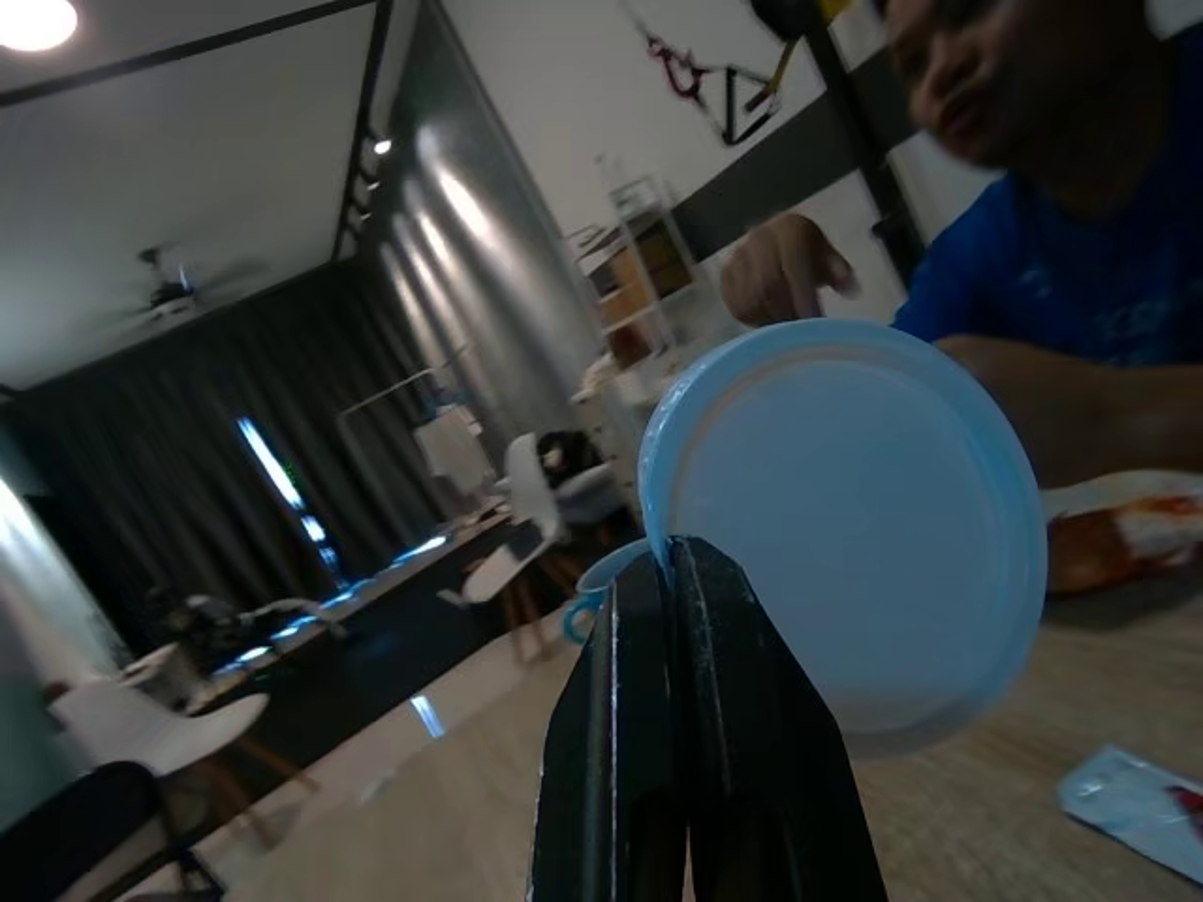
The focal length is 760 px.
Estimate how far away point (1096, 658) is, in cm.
33.4
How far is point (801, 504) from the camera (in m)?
0.13
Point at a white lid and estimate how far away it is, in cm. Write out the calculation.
Position in the image: (824, 450)
Endpoints: (705, 360), (1017, 672)
Apparent span = sqrt((1017 - 705)^2 + (672 - 360)^2) = 441 px
Actual span ≈ 7.5 cm
Distance = focal length * actual span / apparent span = 760 * 7.5 / 441 = 12.9 cm
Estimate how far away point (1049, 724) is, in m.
0.31
